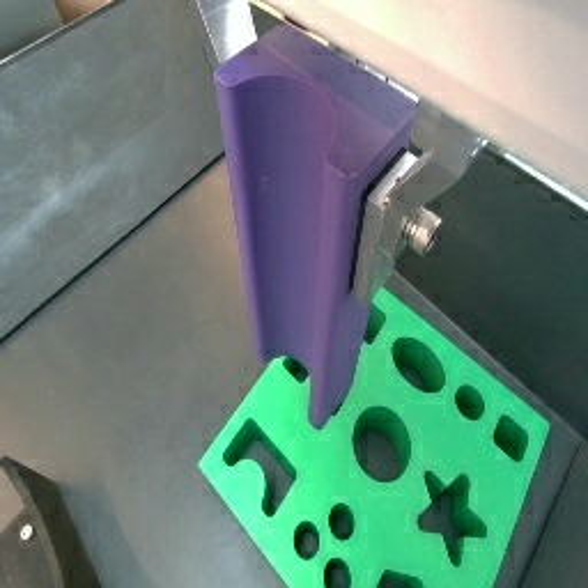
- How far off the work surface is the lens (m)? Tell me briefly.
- The lens's height over the work surface is 0.378m.
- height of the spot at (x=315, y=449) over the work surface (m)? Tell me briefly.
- Relative to the work surface, the height of the spot at (x=315, y=449) is 0.050m.
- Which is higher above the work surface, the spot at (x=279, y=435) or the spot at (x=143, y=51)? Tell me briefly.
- The one that's higher is the spot at (x=143, y=51).
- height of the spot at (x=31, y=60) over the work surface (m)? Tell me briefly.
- Measured up from the work surface, the spot at (x=31, y=60) is at 0.143m.
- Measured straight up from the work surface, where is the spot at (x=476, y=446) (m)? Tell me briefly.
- The spot at (x=476, y=446) is 0.051m above the work surface.
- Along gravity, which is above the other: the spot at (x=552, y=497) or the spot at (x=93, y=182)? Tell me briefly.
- Of the spot at (x=552, y=497) and the spot at (x=93, y=182), the spot at (x=93, y=182) is higher.
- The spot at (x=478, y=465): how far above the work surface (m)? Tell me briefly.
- Measured up from the work surface, the spot at (x=478, y=465) is at 0.051m.
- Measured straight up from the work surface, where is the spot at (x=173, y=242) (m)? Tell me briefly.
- Measured up from the work surface, the spot at (x=173, y=242) is at 0.000m.
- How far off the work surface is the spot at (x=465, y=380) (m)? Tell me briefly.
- Measured up from the work surface, the spot at (x=465, y=380) is at 0.051m.
